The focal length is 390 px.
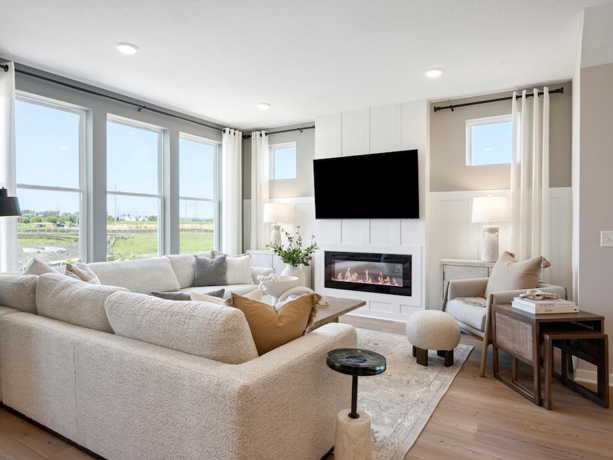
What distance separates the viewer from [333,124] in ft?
17.6

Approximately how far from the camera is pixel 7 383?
2318 mm

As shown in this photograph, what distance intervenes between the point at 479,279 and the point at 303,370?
277 centimetres

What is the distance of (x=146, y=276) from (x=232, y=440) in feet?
10.5

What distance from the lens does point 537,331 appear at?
2522 mm

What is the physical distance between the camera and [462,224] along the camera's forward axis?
4727 millimetres

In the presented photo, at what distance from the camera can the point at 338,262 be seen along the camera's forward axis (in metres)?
5.42

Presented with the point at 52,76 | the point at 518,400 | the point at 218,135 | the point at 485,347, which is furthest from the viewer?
the point at 218,135

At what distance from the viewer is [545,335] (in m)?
2.49

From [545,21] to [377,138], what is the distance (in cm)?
233

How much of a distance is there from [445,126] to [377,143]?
858 mm

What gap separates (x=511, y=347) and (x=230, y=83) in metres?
3.65

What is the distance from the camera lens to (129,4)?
8.85ft

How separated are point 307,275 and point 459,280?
2.27 metres

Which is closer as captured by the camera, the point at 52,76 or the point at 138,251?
the point at 52,76

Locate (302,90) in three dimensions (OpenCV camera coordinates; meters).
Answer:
(-0.05, -1.59, 4.45)

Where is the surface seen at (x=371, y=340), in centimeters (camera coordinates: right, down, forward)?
(67, 113, 397)

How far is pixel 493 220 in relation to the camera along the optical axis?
4169mm

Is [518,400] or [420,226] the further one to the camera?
[420,226]

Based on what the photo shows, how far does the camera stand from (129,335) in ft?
6.06

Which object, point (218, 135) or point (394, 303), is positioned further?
point (218, 135)

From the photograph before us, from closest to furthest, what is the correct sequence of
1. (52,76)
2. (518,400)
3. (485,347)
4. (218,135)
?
(518,400)
(485,347)
(52,76)
(218,135)

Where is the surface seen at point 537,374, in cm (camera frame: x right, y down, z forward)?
(150, 94, 253)
